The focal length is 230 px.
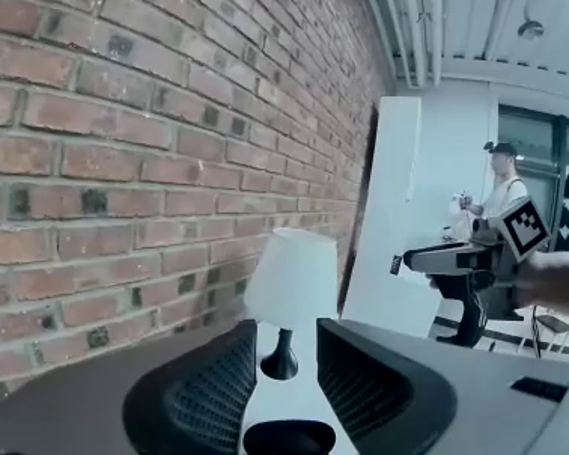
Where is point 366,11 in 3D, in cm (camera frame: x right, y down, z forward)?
(54.0, -138.5, 105.9)

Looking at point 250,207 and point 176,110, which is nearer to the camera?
point 176,110

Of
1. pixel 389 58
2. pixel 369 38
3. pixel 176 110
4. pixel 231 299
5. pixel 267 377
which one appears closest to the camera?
pixel 176 110

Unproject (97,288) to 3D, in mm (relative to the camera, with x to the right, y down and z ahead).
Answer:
(-305, 106, 309)

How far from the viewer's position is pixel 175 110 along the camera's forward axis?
35.2 cm

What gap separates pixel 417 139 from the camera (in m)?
1.344

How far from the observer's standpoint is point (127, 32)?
23.4cm

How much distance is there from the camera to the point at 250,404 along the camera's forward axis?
0.440 metres

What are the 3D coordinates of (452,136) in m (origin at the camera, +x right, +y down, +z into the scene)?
(1.851, -0.967, 2.056)

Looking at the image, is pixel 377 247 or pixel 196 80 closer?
pixel 196 80

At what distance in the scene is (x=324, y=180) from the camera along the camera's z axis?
38.23 inches

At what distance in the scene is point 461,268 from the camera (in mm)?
254

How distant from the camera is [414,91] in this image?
2.196 metres

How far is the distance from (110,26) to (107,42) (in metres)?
0.028

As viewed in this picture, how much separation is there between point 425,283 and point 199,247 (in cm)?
142.5

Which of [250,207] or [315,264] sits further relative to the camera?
[250,207]

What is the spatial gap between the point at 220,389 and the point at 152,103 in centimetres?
40.5

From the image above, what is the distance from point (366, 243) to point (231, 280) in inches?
45.36

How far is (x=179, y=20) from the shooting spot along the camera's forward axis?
0.292 m

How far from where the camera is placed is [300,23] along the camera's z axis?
56.8 centimetres

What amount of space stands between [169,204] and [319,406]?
54.4cm

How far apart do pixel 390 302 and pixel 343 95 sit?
1.312 m

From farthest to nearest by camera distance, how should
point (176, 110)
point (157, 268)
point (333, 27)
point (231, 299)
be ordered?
point (333, 27) > point (231, 299) > point (157, 268) > point (176, 110)
